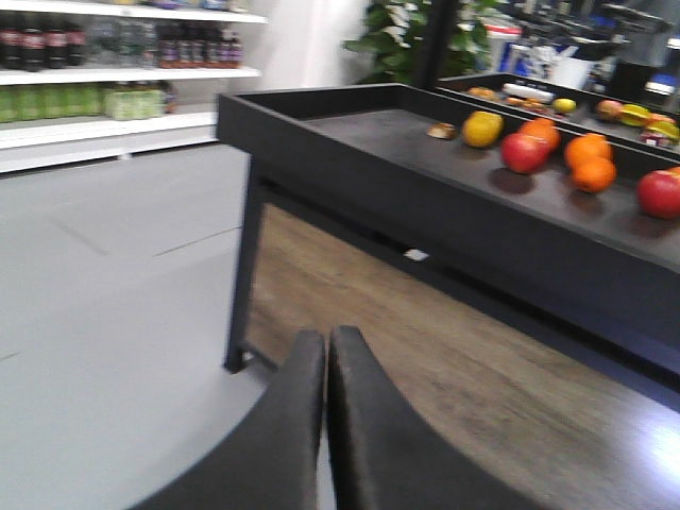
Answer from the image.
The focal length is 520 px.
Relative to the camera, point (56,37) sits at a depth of 2.413 m.
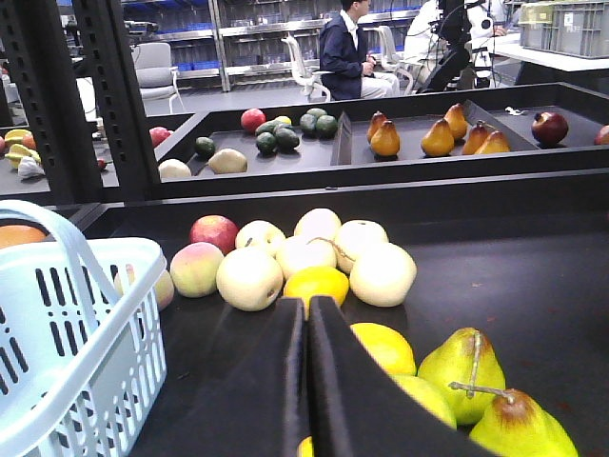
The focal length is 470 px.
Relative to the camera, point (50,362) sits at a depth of 0.537 m.
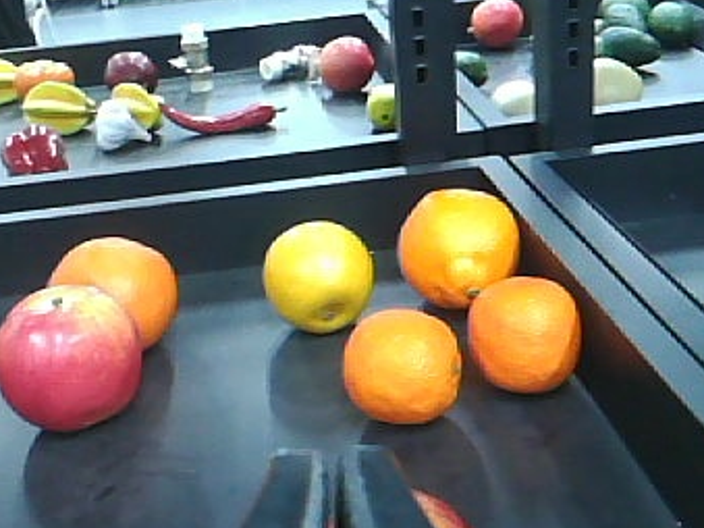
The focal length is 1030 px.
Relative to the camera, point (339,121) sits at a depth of 1.353 m.
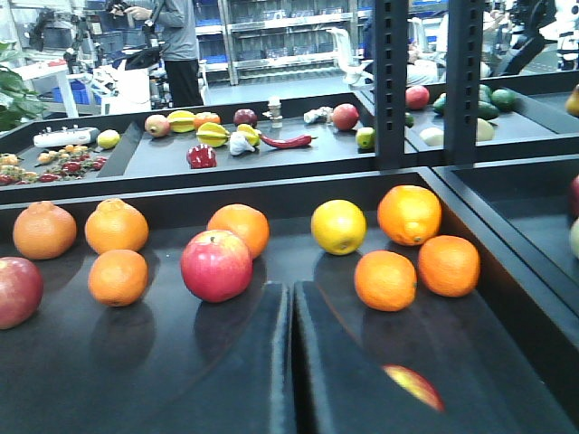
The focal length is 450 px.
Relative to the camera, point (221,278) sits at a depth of 0.573 m.
